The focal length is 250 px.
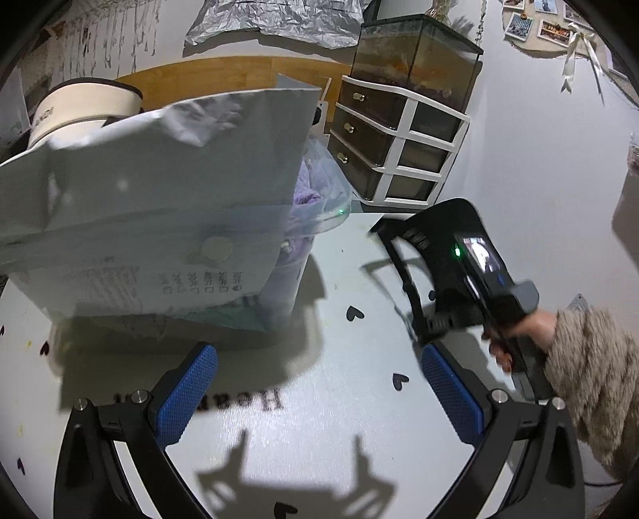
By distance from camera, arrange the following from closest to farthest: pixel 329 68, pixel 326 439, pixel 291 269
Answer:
pixel 291 269 → pixel 326 439 → pixel 329 68

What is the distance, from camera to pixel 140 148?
6.3 cm

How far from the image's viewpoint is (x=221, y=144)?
80 mm

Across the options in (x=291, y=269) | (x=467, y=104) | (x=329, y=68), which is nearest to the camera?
(x=291, y=269)

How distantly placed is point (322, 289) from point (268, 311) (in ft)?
0.457

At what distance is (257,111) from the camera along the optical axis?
0.250ft

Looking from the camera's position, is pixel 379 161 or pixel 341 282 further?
pixel 379 161

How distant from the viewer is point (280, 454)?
206 millimetres

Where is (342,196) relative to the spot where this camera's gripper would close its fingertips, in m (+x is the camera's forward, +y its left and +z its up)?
(0.023, -0.016, 0.085)

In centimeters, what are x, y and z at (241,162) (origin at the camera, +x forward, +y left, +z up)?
(9.3, 3.3, 4.7)

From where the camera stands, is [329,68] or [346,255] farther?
[329,68]

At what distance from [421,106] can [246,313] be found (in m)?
0.510

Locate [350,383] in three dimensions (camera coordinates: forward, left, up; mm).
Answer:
(275, -40, -134)

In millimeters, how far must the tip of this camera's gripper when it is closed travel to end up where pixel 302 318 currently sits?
202

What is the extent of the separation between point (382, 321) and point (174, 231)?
30.2 centimetres

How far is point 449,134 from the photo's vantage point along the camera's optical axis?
1.519 feet

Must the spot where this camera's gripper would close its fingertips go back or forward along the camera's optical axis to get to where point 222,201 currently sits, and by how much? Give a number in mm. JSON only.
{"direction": "back", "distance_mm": 20}

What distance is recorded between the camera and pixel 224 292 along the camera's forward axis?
0.186 m

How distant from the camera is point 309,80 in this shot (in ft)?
2.372

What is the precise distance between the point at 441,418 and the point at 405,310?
0.582 ft

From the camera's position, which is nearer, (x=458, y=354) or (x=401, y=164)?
(x=458, y=354)

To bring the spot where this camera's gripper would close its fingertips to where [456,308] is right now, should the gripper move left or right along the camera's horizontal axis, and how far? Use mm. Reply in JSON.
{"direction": "right", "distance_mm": 143}

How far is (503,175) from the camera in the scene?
1.280ft

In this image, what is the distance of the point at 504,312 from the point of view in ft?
0.562

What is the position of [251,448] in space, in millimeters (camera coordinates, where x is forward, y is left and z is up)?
(205, 70, -186)

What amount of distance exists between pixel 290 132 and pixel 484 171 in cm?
55.9

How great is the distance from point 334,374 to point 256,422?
110mm
